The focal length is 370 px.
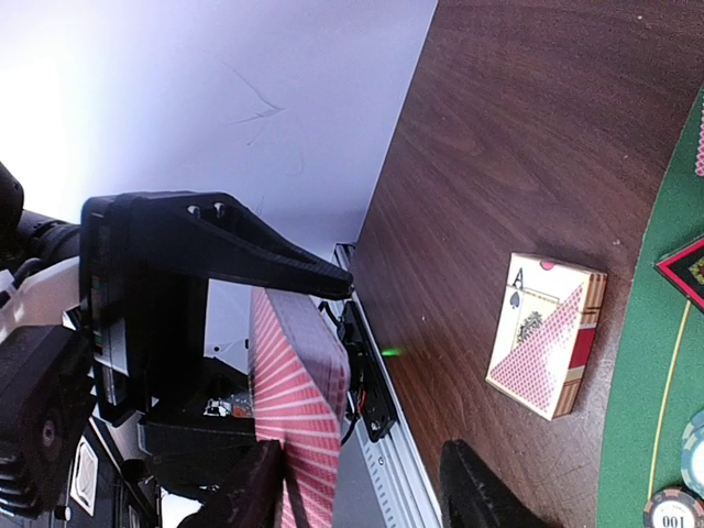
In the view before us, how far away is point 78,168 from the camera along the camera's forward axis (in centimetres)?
43.3

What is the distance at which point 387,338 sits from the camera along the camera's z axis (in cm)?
43.7

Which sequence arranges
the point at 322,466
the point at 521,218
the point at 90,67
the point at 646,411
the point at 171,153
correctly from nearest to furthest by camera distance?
the point at 322,466, the point at 646,411, the point at 521,218, the point at 90,67, the point at 171,153

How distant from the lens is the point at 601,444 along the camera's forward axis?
6.57 inches

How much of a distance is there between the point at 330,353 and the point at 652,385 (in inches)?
6.80

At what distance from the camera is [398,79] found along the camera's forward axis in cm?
44.9

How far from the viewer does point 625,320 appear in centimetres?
16.5

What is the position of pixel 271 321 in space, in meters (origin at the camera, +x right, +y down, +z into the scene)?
(-0.026, 0.018, 0.111)

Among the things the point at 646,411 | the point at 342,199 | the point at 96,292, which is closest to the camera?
the point at 96,292

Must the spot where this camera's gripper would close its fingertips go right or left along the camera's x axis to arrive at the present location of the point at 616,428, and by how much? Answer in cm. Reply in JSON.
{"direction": "right", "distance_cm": 14.2}

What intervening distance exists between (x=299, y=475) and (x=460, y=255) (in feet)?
0.87

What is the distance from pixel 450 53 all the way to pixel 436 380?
32.9 centimetres

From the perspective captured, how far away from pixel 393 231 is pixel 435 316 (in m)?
0.13

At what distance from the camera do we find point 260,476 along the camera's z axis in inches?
2.85

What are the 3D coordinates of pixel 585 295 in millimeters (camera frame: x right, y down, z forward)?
(123, 18, 176)

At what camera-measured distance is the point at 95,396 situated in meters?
0.10

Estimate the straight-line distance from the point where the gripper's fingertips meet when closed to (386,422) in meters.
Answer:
0.34

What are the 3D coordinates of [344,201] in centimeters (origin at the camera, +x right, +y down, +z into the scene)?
(-1.9, -9.1, 56.9)

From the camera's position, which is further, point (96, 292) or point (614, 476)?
point (614, 476)

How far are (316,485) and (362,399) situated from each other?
407 millimetres

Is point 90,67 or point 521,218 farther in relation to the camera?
point 90,67

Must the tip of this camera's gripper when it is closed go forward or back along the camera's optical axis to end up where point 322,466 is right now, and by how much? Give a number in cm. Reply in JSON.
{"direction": "back", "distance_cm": 2.1}

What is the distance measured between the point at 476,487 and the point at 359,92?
47.3 cm

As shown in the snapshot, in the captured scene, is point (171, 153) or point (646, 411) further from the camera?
point (171, 153)

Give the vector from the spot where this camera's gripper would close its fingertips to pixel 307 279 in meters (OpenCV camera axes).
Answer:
(-0.019, -0.048, 0.035)

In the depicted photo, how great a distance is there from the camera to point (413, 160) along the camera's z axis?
404 mm

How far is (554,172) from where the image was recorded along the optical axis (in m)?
0.22
